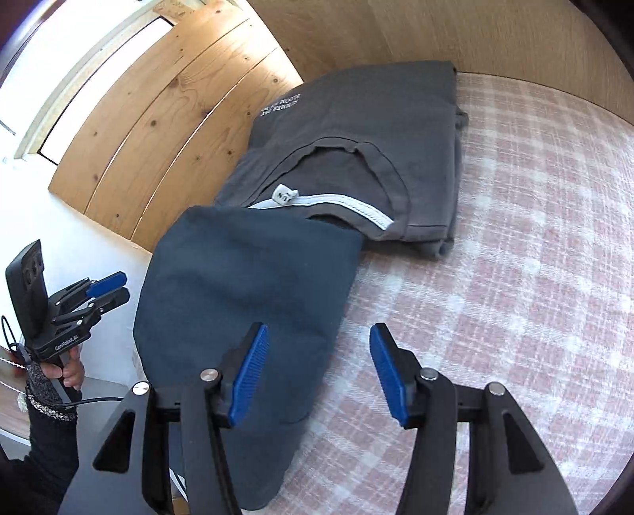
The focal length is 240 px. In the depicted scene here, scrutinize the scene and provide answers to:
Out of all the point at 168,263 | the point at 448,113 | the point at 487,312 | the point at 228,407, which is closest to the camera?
the point at 228,407

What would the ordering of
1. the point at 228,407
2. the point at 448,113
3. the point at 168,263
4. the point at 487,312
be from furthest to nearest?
the point at 168,263
the point at 448,113
the point at 487,312
the point at 228,407

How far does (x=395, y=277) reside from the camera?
166 millimetres

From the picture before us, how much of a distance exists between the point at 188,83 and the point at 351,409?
1.497 ft

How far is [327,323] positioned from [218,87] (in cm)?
38.5

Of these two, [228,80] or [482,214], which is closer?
[482,214]

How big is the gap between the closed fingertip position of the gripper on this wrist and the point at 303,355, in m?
0.035

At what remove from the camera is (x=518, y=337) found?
0.352ft

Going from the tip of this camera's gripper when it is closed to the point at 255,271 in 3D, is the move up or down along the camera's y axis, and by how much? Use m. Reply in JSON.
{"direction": "up", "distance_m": 0.031}

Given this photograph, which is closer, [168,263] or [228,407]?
[228,407]

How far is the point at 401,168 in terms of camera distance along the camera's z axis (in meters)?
0.165

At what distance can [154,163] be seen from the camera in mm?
274

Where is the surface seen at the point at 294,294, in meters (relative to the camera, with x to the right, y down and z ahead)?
(-0.015, 0.020, 0.164)

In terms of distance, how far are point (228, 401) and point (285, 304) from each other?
0.103 metres

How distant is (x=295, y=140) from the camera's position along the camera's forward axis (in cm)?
23.4

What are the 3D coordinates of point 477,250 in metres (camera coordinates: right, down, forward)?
(0.110, -0.009, 0.141)

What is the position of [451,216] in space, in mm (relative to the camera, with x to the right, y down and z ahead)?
(90, -32, 143)

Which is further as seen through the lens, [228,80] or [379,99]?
[228,80]

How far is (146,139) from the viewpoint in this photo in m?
0.256

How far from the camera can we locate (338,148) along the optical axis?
0.629 feet

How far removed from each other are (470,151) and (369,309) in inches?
6.44

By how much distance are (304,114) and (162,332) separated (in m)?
0.284

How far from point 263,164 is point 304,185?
0.085m

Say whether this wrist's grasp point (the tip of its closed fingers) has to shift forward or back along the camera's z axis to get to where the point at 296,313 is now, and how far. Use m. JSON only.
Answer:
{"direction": "forward", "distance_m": 0.032}

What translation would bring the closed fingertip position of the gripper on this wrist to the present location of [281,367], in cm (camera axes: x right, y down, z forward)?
(-2.4, 3.2, 2.3)

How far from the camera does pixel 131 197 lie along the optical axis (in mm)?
267

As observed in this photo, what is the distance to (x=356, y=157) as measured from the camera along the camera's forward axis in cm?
18.3
